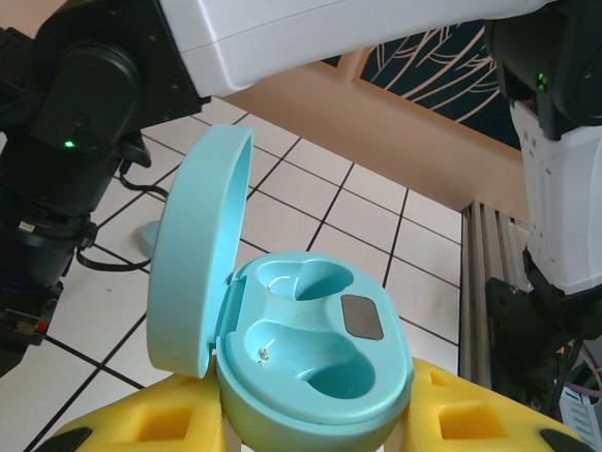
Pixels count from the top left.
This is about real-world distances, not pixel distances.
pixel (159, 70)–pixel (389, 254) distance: 16.0 in
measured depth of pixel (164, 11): 7.0 in
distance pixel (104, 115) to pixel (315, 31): 4.1 in
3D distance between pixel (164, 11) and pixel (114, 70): 1.3 in
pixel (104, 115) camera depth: 7.4 in
